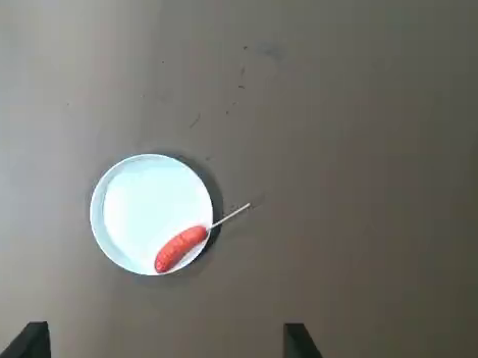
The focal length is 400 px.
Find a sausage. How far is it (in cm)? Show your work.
Location: (193, 237)
Endpoints: (155, 267), (202, 226)
Size in the image = sqrt((202 - 155)^2 + (267 - 226)^2) = 62 px
Actual size: about 9.2 cm
Depth = focal length * actual size / size in the image = 400 * 9.2 / 62 = 59.4 cm
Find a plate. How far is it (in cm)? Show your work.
Location: (150, 197)
Endpoints: (103, 250), (189, 168)
Size in the image = sqrt((189 - 103)^2 + (250 - 168)^2) = 119 px
Actual size: about 18.0 cm
Depth = focal length * actual size / size in the image = 400 * 18.0 / 119 = 60.5 cm
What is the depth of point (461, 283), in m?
0.594
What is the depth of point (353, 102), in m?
0.571
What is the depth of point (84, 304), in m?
0.625
